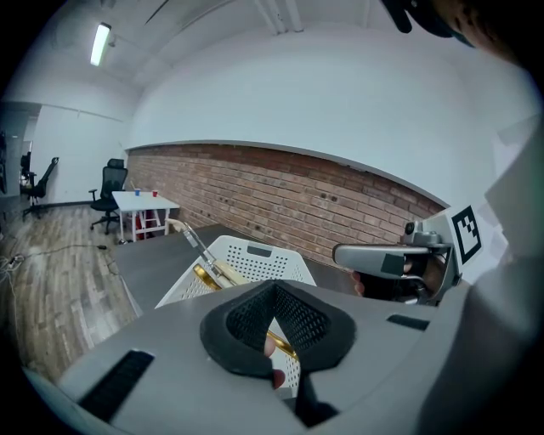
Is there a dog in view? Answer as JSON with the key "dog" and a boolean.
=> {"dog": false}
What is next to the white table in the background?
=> A black office chair is next to the white table.
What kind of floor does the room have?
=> The room has a wood-look plank floor.
What's the distance to the surface at <246, 326> from the camera position?
=> Looking through the camera, the surface at <246, 326> is about 63 mm away.
